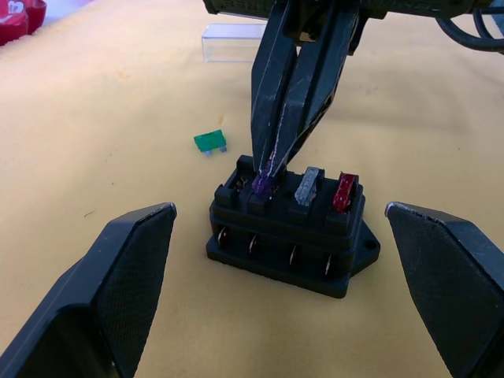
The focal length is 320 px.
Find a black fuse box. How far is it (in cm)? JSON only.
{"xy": [313, 246], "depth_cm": 12.3}
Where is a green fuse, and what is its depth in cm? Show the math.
Pixel: (207, 142)
Edges: (197, 147), (224, 140)
Apparent size = √((224 − 197)² + (147 − 140)²) = 28 px
Actual size ≈ 1.8 cm
Distance from the camera = focal length × actual size ÷ apparent size = 320 × 1.8 ÷ 28 = 20.6 cm
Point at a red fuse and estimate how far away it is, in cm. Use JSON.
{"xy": [342, 197], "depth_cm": 12.0}
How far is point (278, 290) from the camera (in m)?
0.134
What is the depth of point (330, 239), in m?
0.120
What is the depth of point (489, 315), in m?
0.059
